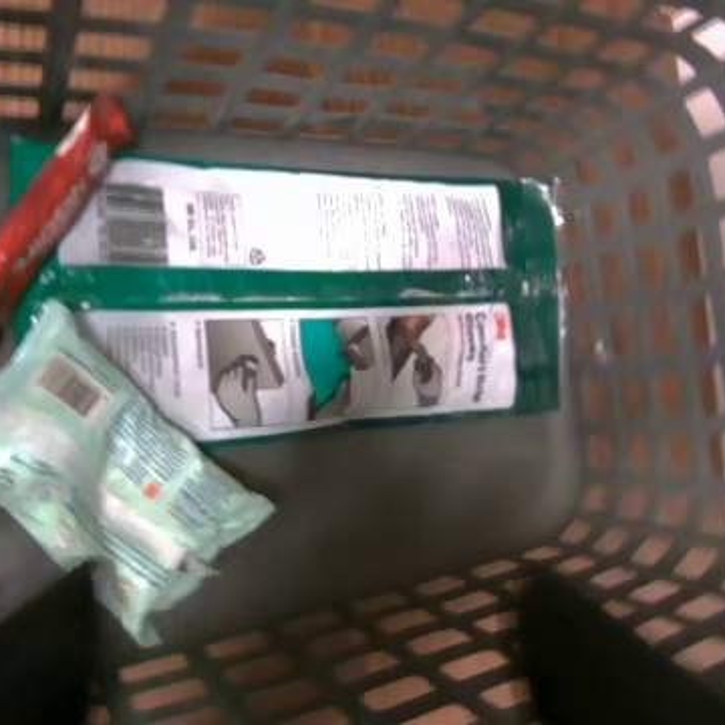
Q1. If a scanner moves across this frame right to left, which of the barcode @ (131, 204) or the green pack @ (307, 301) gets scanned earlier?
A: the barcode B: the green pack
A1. B

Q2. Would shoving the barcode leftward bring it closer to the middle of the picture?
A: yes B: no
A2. B

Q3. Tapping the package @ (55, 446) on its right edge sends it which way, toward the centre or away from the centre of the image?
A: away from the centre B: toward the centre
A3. A

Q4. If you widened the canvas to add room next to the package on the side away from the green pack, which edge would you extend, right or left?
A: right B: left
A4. B

